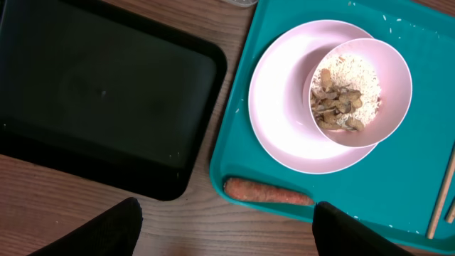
6 cm forward along the gripper axis — would that still leave it short of the carrot stick near 244,190? Format: JSON
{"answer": true}
Along the approach direction, how far is the teal tray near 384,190 past the fingertips in centimeters? Format: JSON
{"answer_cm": 18.6}
What side-to-side motion aligns the claw with the carrot stick near 244,190 in centimeters? Format: JSON Positive means right.
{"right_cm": 2.0}
If I wanted my jaws lined up with the teal tray, how far would I slide sideways in centimeters? Format: JSON Use signs: + is right.
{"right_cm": 22.5}
